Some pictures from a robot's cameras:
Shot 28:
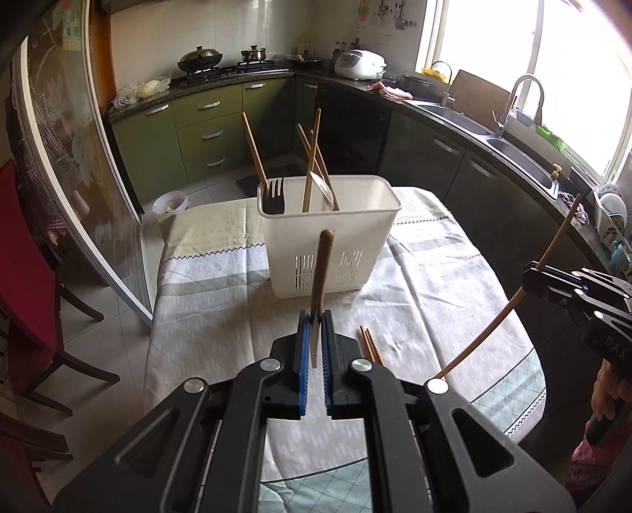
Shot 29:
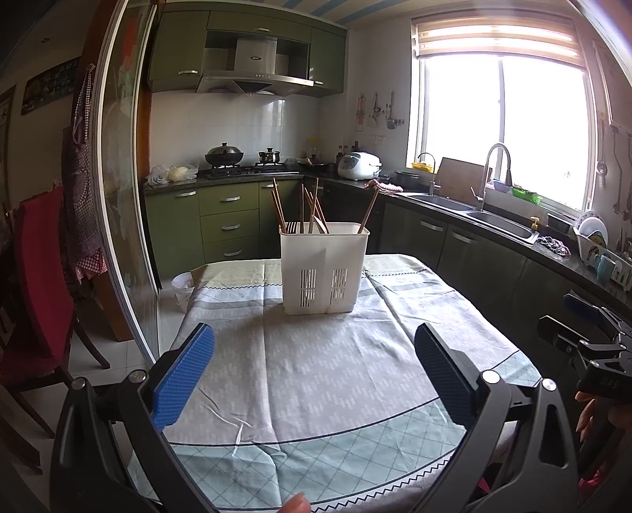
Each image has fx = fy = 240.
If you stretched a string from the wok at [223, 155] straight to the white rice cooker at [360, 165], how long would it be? 1026mm.
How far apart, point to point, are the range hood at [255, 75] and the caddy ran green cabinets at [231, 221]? 1187mm.
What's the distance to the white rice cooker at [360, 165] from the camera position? 1638mm.
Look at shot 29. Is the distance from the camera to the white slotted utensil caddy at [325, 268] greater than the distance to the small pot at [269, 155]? No.
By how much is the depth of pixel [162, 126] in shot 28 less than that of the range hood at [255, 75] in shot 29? 327mm.
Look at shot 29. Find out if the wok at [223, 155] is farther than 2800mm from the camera No.
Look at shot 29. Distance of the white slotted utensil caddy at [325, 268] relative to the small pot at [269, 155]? 1830mm.
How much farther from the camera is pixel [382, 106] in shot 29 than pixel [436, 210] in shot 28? 1208mm.
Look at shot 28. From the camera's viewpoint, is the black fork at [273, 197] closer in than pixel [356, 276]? Yes.
